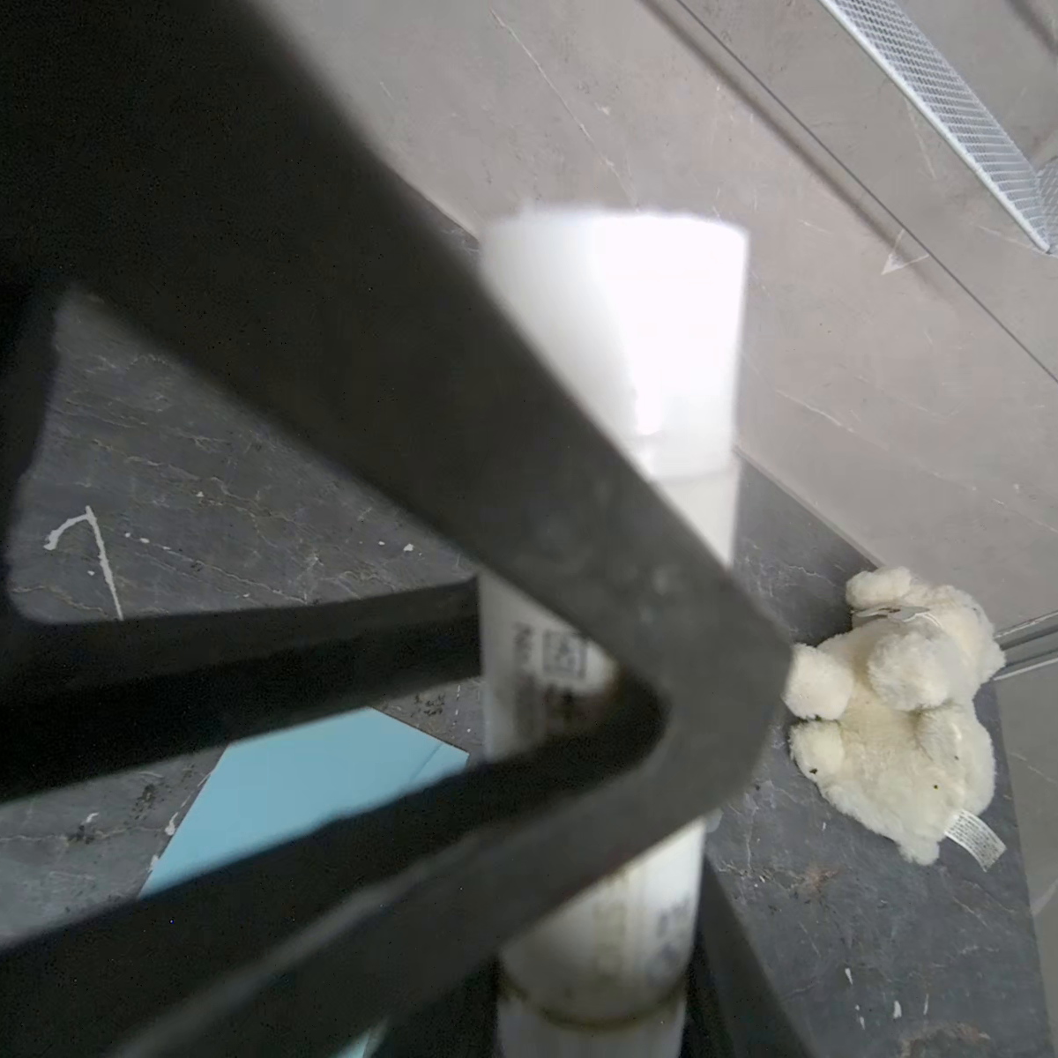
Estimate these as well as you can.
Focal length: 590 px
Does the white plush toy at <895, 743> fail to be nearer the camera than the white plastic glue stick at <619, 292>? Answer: Yes.
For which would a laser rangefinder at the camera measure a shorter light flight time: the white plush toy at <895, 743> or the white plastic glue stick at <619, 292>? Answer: The white plastic glue stick.
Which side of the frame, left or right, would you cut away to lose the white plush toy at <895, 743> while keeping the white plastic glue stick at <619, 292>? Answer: Right.
